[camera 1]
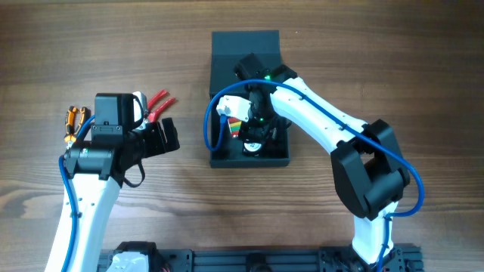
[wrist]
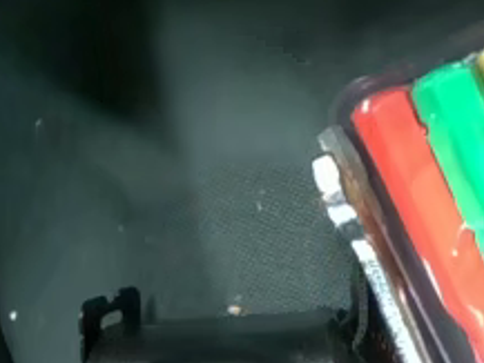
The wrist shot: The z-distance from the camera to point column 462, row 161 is 103mm.
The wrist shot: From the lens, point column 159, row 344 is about 118mm away.
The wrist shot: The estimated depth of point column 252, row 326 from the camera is 124mm.
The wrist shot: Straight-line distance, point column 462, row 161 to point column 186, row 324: 63mm.
